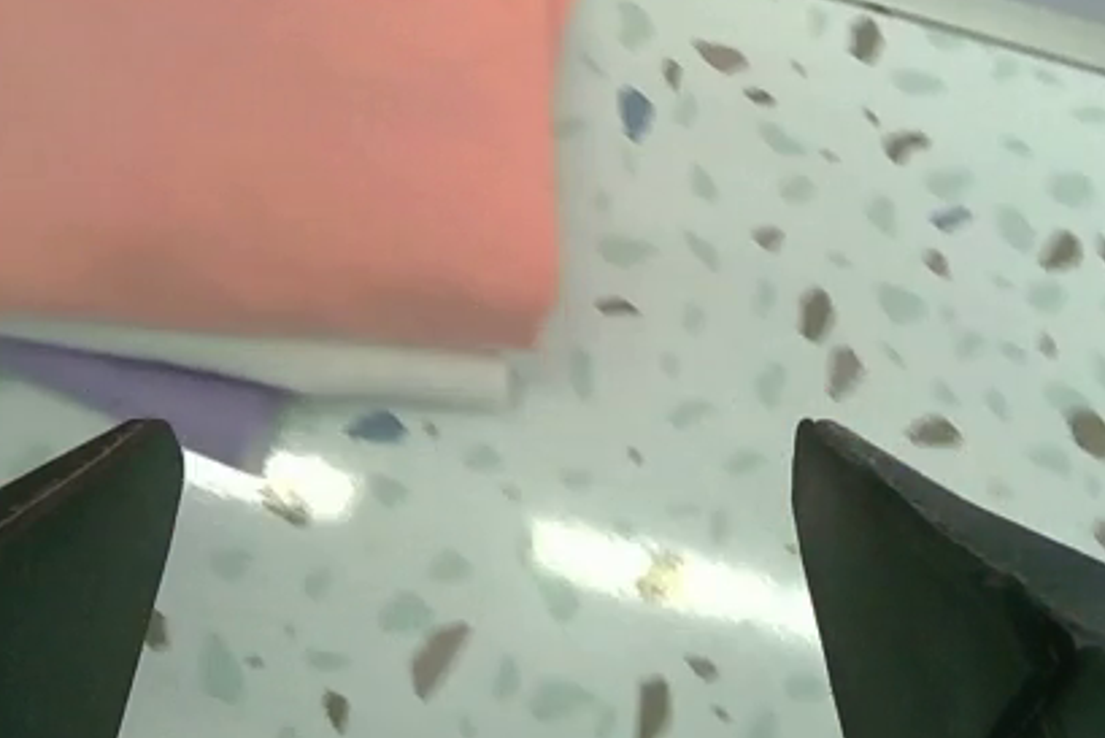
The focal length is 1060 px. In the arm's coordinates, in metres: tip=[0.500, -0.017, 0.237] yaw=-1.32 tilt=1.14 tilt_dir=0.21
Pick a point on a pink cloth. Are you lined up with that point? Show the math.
Pink cloth: at (163, 12)
Where the gripper would land, going straight down: (448, 533)
Error right in the image ≈ -0.095 m
Error up in the image ≈ 0.154 m
Image right, in the arm's axes = (cos(yaw), sin(yaw)) = (cos(-1.32), sin(-1.32)) = (0.248, -0.969)
Image up, in the arm's axes = (-sin(yaw), cos(yaw)) = (0.969, 0.248)
Move = error right * image right + error up * image up = -0.095 * (0.248, -0.969) + 0.154 * (0.969, 0.248) = (0.126, 0.130) m
Target = tip + move = (0.500, -0.017) + (0.126, 0.130) = (0.626, 0.113) m
Length of the move = sqrt(0.126^2 + 0.130^2) = 0.181 m
Lined up (within 0.02 m)? 0.181 >= 0.02, so no
